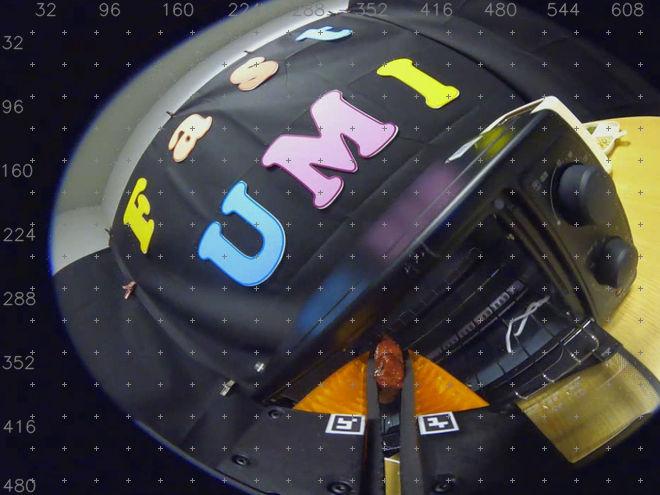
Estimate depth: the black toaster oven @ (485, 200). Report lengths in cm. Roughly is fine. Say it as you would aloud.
eight centimetres
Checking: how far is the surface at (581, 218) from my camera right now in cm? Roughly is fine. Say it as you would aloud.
six centimetres
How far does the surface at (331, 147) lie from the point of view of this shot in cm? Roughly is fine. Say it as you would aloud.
sixty-four centimetres
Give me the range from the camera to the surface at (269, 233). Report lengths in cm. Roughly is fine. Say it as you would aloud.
seventy-two centimetres
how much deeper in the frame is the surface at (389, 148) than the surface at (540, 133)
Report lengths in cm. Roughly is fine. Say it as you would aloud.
fifty-five centimetres
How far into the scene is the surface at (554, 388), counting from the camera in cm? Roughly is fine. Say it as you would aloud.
eight centimetres
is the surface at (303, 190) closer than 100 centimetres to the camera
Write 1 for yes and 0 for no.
1
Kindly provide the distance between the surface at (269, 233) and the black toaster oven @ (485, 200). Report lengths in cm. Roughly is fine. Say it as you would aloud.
seventy centimetres
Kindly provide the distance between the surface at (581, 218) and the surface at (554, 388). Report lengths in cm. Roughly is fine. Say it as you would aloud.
sixteen centimetres
